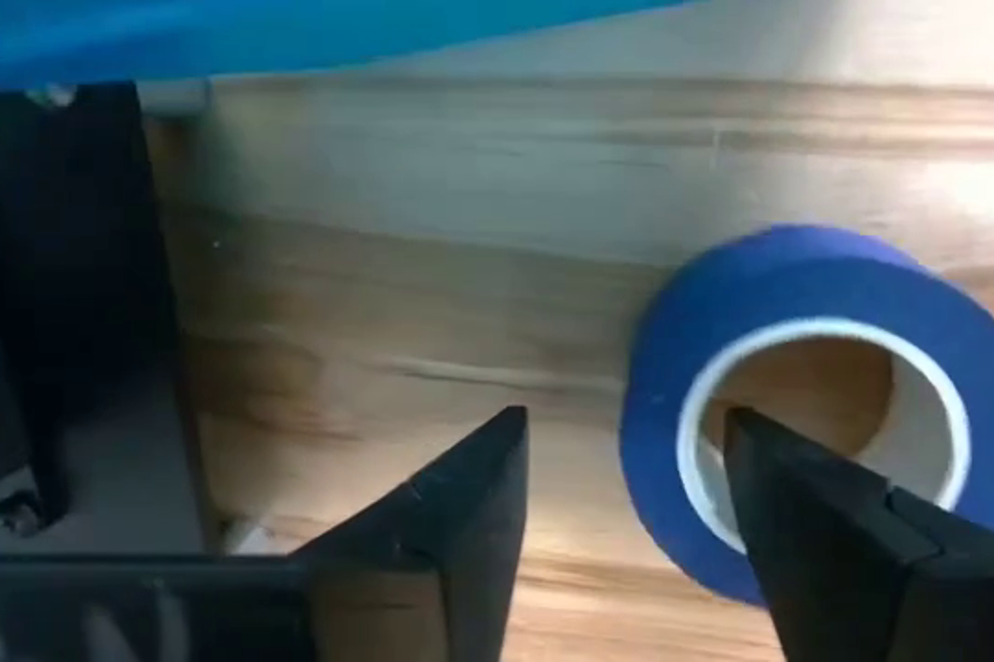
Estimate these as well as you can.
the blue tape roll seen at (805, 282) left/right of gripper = right
